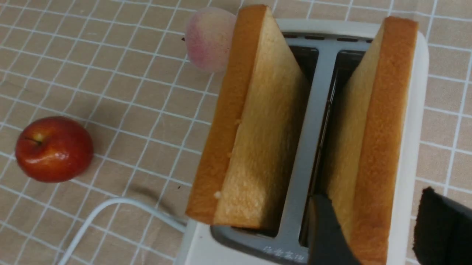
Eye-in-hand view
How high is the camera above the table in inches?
14.1
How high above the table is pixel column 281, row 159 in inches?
6.1
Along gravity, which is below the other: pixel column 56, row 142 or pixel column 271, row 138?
pixel column 56, row 142
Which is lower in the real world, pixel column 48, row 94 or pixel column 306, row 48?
pixel column 48, row 94
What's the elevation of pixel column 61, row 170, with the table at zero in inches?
2.0
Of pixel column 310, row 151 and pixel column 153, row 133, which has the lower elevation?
pixel column 153, row 133
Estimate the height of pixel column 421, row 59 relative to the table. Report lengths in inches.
6.3
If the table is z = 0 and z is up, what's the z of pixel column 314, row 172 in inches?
6.1
